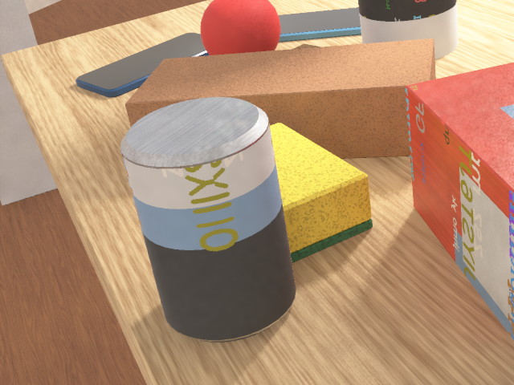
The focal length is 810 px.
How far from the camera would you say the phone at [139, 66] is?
80.8 cm.
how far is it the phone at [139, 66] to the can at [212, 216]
46.2 cm.
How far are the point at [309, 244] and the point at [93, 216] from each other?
17.1 cm.
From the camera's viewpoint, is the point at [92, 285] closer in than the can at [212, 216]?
No.
